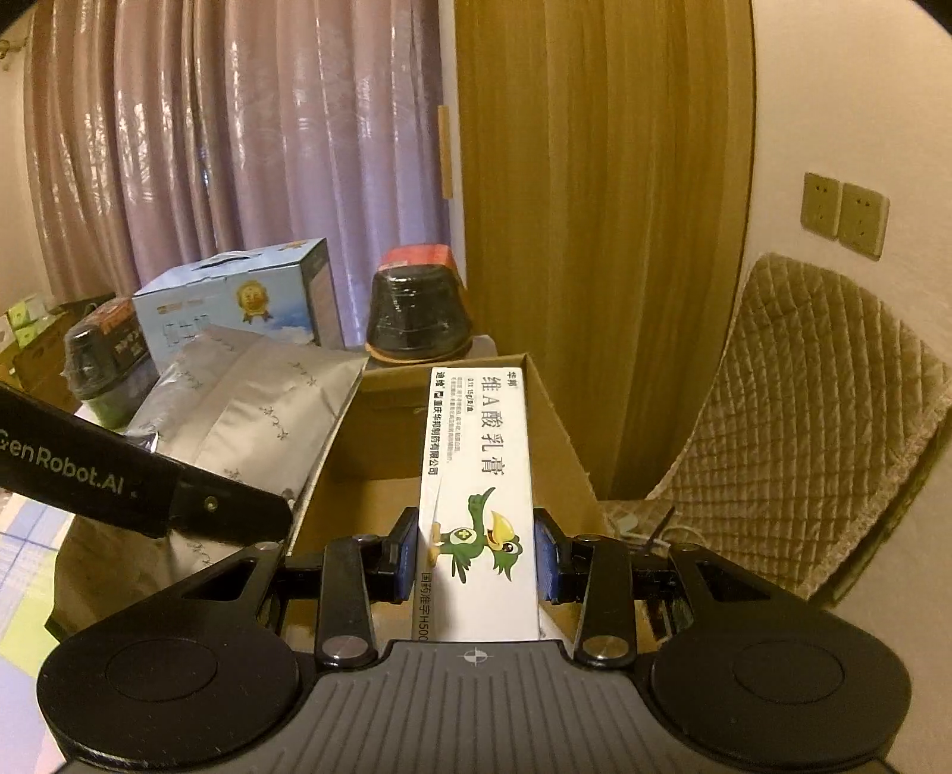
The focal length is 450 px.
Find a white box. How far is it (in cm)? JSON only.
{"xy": [474, 592], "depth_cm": 11.6}
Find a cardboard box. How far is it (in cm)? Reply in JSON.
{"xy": [275, 291], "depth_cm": 47.7}
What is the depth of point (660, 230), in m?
0.630
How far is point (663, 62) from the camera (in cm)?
46.9
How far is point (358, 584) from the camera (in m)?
0.076
